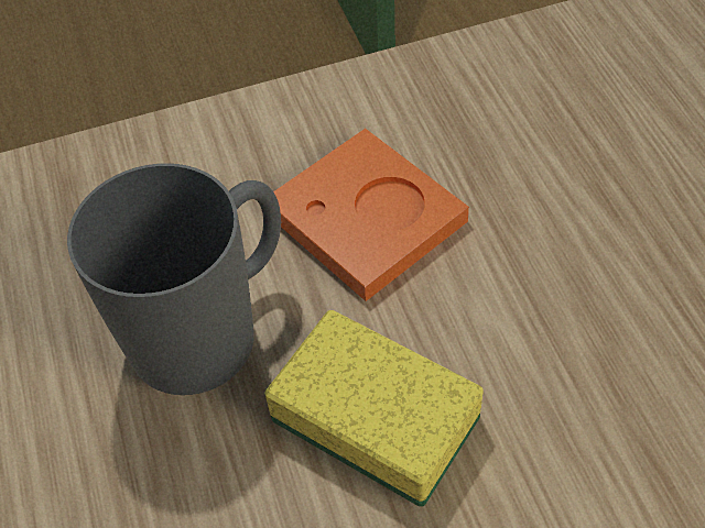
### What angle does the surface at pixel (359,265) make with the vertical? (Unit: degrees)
About 90 degrees.

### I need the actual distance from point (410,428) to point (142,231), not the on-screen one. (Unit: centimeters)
About 17.8 centimeters.

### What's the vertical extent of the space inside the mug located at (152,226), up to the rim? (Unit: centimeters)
About 9.7 centimeters.

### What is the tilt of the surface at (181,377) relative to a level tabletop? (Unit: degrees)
About 86 degrees.

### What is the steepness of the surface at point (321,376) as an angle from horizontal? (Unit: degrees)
About 0 degrees.

